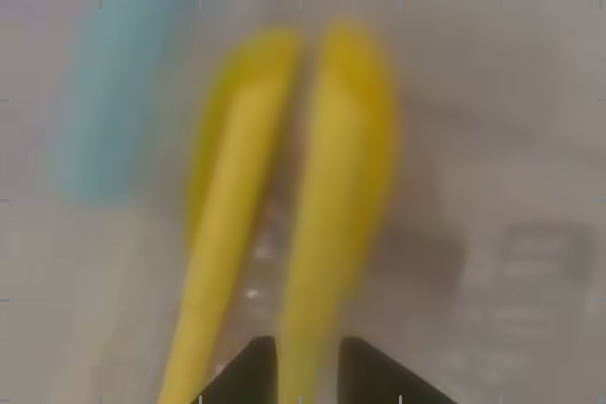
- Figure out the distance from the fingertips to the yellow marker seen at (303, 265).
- ~0.031 m
